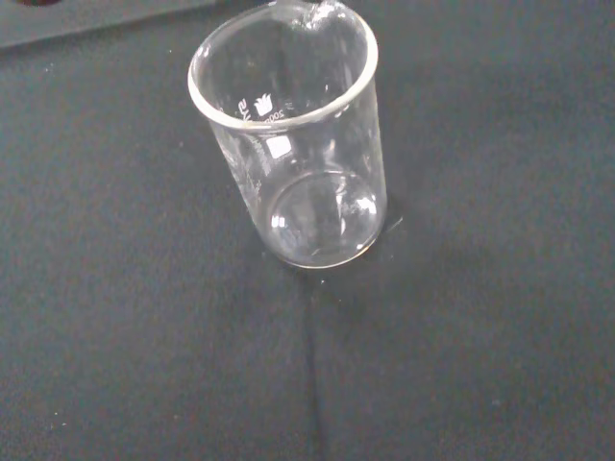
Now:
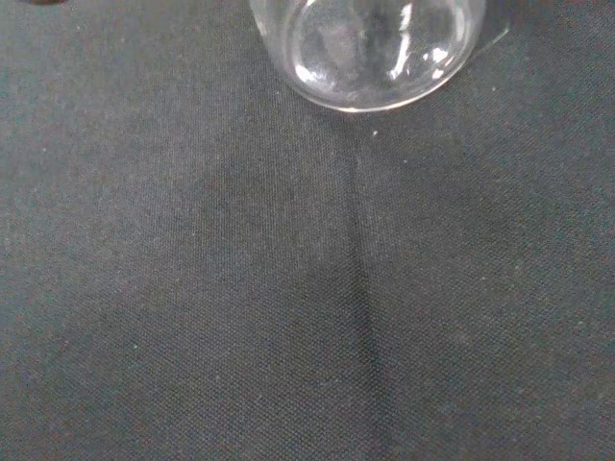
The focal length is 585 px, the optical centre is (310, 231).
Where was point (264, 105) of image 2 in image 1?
[255, 261]
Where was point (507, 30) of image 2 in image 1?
[402, 218]
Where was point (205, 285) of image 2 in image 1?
[217, 378]
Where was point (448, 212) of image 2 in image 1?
[364, 333]
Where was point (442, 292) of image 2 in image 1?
[359, 382]
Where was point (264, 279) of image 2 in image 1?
[254, 374]
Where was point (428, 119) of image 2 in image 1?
[354, 274]
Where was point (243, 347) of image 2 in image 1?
[241, 416]
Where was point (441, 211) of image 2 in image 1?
[360, 332]
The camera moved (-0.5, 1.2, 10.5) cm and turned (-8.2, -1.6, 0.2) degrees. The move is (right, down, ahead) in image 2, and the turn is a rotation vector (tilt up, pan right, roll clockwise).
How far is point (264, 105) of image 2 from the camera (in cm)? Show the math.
Same point in image 1: (255, 261)
Lens distortion: small
Corrected for the turn = (255, 261) rotated by (8.2, 1.6, -0.2) degrees = (271, 177)
Disparity in y = 177 - 105 = 72 px
Pixels from centre = 177 - 231 = -54 px
Depth = (focal length · move down - pixels from centre · move ahead) / disparity = (585 · 1.2 - (-54) · 10.5) / 72 = (702 - (-567)) / 72 = 1269 / 72 = 17.6 cm
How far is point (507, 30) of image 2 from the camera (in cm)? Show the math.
Same point in image 1: (402, 218)
Lens distortion: small
Corrected for the turn = (402, 218) rotated by (8.2, 1.6, -0.2) degrees = (420, 133)
Disparity in y = 133 - 30 = 103 px
Pixels from centre = 133 - 231 = -98 px
Depth = (focal length · move down - pixels from centre · move ahead) / disparity = (585 · 1.2 - (-98) · 10.5) / 103 = (702 - (-1029)) / 103 = 1731 / 103 = 16.8 cm
